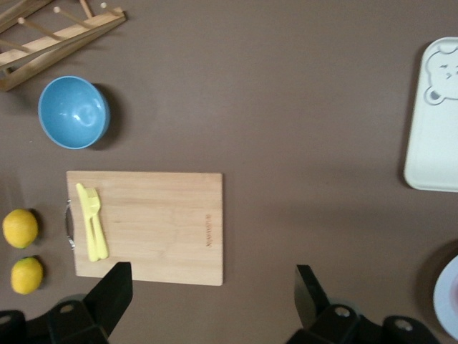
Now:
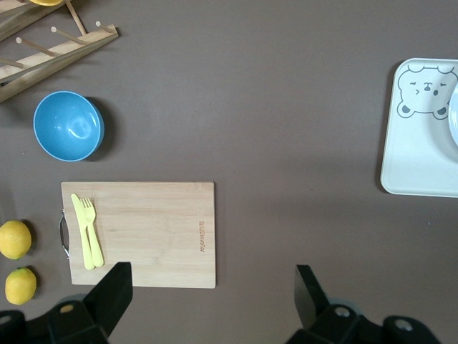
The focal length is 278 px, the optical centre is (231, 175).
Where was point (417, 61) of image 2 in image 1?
[449, 41]
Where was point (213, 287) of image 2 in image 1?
[220, 284]
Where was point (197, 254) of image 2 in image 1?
[203, 249]
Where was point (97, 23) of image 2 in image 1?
[103, 4]
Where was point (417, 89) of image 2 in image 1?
[449, 72]
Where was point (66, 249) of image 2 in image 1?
[72, 240]
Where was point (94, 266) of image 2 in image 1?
[99, 259]
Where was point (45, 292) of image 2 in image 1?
[50, 283]
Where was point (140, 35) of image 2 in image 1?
[148, 18]
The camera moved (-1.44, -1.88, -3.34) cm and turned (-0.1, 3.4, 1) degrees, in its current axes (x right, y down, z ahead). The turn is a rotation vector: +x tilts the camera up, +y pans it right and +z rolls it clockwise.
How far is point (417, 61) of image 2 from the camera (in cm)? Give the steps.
Match in image 1: (449, 41)
Lens distortion: small
With the camera's turn undone = (449, 41) rotated by (0.1, -3.4, -1) degrees = (421, 43)
Shift in y = 43 - 61 = -18 px
Pixels from centre = 43 - 175 = -132 px
Depth = (focal length * move down - pixels from centre * move ahead) / shift = (278 * (-1.88) - (-132) * (-3.34)) / (-18) = (-522.64 - 440.88) / (-18) = -963.52 / (-18) = 53.5 cm
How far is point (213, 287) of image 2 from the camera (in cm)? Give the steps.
Match in image 1: (220, 284)
Lens distortion: small
With the camera's turn undone = (220, 284) rotated by (0.1, -3.4, -1) degrees = (205, 284)
Shift in x = 205 - 213 = -8 px, too small to triangulate
Estimated depth ≈ 61.5 cm
